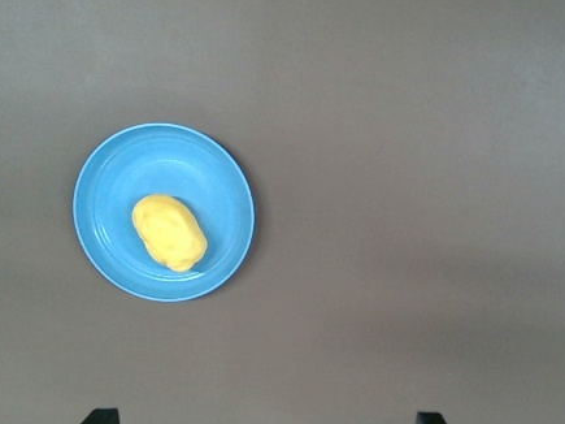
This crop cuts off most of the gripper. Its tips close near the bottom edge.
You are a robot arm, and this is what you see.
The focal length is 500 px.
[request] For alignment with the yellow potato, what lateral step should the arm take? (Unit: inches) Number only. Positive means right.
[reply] -5.1
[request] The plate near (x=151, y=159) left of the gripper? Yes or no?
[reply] yes
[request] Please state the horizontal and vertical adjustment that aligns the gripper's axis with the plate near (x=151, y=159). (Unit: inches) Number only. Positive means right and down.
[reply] (-6.1, -4.0)
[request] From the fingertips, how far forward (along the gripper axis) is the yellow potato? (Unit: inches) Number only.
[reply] 14.6
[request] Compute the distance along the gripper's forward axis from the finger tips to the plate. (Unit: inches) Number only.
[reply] 16.0
